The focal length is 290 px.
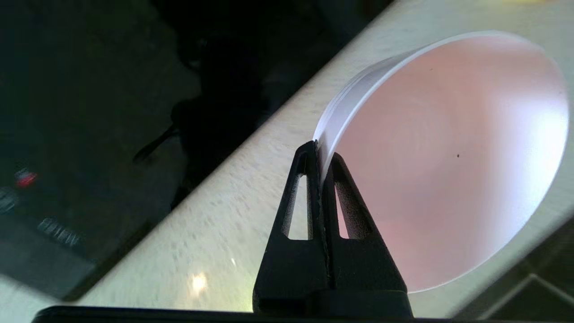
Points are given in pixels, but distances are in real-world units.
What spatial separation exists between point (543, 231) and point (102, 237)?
1.237 feet

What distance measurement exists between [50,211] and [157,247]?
2.51 inches

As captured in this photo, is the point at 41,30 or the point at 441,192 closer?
the point at 41,30

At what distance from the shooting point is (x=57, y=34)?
138mm

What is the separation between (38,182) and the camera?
15.8 centimetres

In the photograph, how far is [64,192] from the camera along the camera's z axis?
6.41 inches

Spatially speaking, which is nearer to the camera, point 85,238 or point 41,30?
point 41,30

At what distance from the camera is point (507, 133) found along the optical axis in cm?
16.0

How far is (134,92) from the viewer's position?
6.07 inches

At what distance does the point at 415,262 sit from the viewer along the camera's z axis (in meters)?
0.173

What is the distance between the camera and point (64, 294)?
18.3 cm

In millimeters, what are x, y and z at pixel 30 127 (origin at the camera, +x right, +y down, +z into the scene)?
(-132, -19, 148)

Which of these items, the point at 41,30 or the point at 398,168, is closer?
the point at 41,30

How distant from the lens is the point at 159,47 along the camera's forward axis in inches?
5.89

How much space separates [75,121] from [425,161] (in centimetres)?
20.2

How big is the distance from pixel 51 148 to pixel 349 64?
17.4cm

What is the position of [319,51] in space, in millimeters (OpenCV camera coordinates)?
(19, -67, 173)

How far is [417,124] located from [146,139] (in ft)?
0.516

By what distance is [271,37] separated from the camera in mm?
163

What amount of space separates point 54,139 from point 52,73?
0.112 ft

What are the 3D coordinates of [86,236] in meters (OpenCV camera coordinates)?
(-0.122, 0.043, 0.174)
